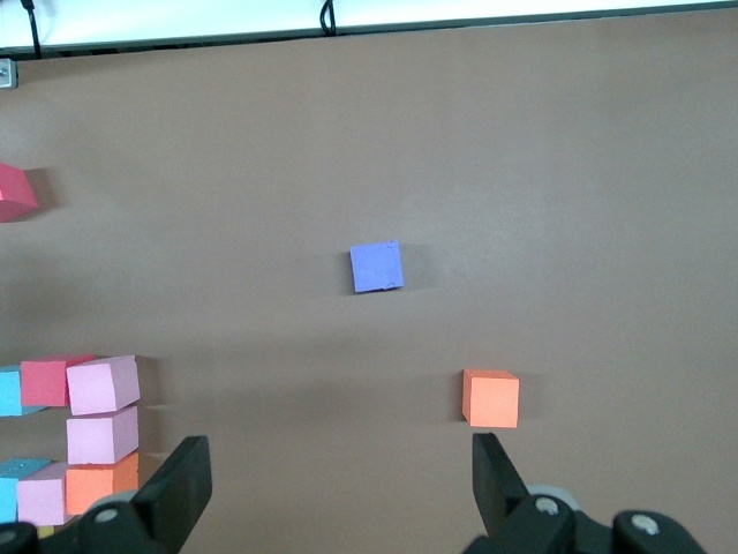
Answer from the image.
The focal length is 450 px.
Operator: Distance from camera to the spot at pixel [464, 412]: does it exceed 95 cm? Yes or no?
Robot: no
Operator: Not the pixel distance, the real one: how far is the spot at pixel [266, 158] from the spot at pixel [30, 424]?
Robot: 51.4 cm
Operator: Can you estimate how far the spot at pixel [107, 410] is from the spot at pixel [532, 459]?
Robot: 57.4 cm
